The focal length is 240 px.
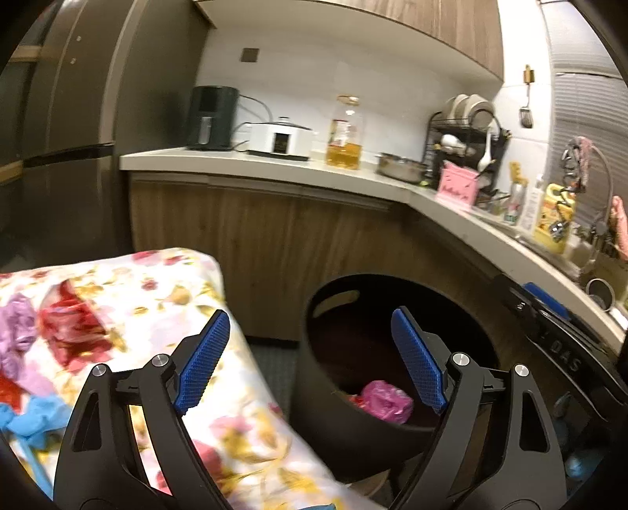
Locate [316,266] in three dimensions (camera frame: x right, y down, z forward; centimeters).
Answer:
(1.8, 5.6, 82.6)

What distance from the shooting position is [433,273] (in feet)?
1.89

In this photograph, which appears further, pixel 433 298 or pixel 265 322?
pixel 265 322

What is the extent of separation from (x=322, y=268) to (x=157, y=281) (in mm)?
578

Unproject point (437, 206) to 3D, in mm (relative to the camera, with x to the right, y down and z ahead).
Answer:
(326, -111, 552)

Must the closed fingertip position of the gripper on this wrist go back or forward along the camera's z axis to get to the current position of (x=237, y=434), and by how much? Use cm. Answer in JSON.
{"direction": "forward", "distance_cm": 2.4}

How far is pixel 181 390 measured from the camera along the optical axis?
0.196ft

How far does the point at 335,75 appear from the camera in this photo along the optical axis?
1015 millimetres

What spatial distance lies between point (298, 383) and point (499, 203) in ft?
3.73

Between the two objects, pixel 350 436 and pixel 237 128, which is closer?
pixel 350 436

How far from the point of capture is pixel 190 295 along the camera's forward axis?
0.32 metres

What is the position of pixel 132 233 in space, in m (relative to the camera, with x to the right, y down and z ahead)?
(-0.681, -0.063, 0.721)

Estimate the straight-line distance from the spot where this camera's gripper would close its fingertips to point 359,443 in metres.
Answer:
0.13

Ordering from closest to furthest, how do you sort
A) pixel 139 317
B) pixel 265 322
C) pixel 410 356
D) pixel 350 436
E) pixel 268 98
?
pixel 410 356 → pixel 350 436 → pixel 139 317 → pixel 265 322 → pixel 268 98

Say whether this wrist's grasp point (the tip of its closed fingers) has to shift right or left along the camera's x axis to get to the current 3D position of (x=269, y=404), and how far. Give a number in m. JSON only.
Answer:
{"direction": "left", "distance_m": 0.042}

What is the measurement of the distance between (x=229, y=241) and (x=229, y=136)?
53.3cm

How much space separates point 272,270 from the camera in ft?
2.69

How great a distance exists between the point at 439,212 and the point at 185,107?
1229mm

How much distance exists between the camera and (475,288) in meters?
0.41

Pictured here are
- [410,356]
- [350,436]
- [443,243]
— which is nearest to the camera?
[410,356]

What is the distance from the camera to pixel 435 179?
108.1 cm

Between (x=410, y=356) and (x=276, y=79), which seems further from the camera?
(x=276, y=79)

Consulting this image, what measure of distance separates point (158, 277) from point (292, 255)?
1.645 ft

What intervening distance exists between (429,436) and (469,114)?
1.19 meters

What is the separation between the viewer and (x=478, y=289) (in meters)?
0.40

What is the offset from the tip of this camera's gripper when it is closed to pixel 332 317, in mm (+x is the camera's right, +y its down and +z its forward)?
(29, 56, 180)

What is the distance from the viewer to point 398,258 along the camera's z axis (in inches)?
31.28
